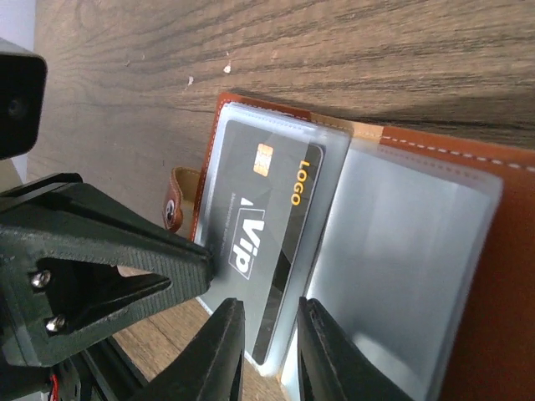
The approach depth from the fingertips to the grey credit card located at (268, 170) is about four centimetres.
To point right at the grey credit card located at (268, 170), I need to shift zero centimetres to the left and three centimetres up.
